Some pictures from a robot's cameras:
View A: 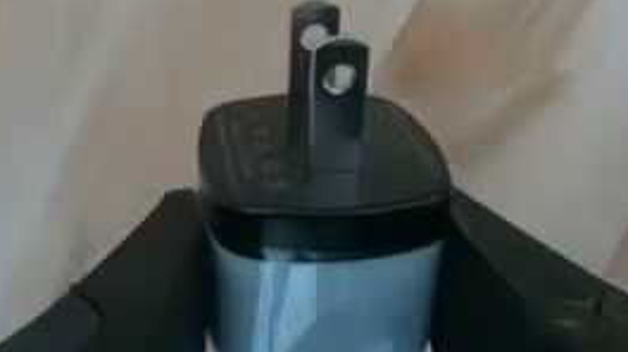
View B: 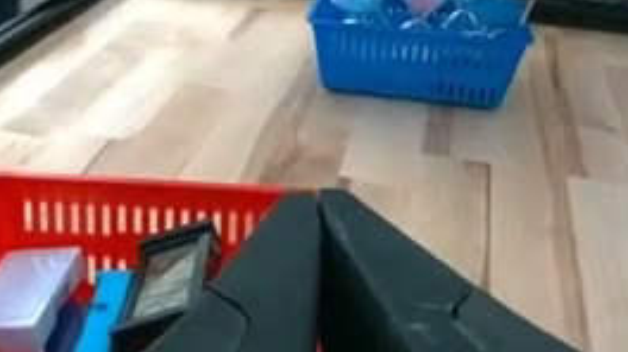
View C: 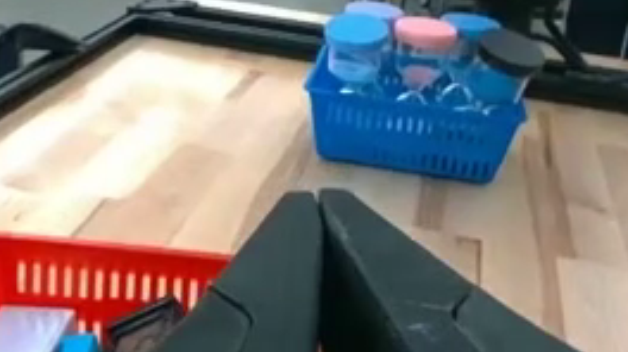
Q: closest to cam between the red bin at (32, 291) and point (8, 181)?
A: red bin at (32, 291)
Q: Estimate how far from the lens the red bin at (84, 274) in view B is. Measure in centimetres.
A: 33.7
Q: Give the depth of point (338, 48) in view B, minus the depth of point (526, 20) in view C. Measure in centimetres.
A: -17.5
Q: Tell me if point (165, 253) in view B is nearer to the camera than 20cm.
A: nope
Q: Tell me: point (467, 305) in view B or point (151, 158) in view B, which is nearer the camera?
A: point (467, 305) in view B
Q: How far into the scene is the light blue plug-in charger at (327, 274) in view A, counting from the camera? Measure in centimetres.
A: 8.6
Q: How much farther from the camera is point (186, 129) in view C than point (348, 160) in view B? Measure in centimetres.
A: 11.4
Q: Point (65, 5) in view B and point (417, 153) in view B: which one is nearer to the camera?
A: point (417, 153) in view B
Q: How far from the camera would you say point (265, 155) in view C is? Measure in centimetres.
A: 56.3
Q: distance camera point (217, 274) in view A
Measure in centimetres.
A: 9.0
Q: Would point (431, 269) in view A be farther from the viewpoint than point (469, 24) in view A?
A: nope
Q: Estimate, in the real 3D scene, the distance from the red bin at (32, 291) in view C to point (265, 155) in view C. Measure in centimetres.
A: 24.9
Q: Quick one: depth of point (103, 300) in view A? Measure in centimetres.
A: 7.2
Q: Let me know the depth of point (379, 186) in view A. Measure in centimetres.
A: 8.8
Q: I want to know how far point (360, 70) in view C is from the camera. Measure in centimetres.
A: 53.1
